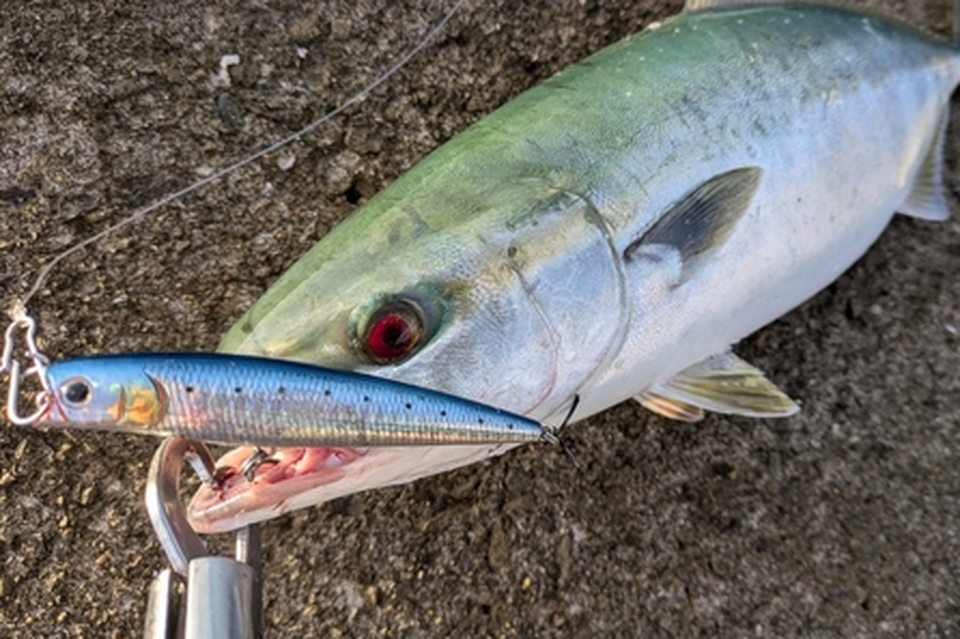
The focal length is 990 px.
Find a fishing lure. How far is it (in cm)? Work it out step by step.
Pixel: (263, 405)
Edges: (9, 409), (552, 431)
Size in pixels = √((552 - 9)² + (431 - 409)²) = 543 px
Physical size ≈ 11.8 cm
Distance = focal length · physical size / size in pixels = 990 · 11.8 / 543 = 21.5 cm
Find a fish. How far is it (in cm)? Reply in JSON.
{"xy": [629, 220], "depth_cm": 28.3}
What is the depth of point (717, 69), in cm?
31.4
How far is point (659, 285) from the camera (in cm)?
28.5
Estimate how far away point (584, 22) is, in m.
0.382
